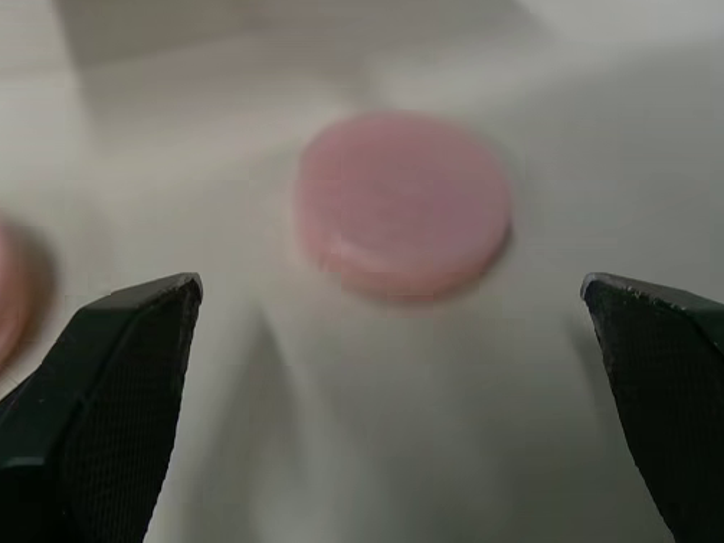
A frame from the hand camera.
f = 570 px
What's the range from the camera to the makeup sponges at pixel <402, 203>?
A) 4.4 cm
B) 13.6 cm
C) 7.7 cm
B
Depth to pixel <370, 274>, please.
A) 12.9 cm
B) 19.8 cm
A
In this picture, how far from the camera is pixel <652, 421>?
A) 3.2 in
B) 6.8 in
A
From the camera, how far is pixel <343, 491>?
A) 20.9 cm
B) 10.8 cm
B
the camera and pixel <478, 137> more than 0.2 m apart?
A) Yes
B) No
B
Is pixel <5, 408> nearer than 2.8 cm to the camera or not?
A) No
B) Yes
A
